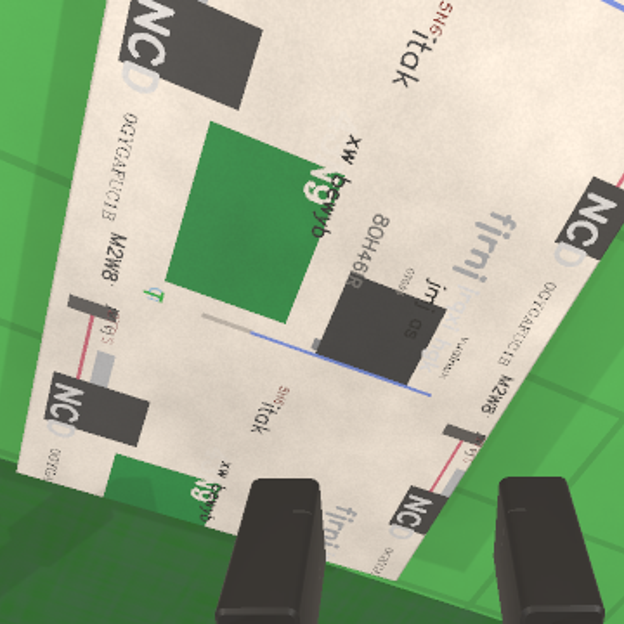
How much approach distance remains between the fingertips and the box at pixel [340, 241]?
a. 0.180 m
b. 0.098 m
b. 0.098 m
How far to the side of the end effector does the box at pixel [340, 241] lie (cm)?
left by 1.8 cm
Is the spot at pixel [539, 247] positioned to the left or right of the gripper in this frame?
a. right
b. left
a. right
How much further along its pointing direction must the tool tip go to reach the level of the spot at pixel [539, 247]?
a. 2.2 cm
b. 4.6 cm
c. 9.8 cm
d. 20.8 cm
c. 9.8 cm
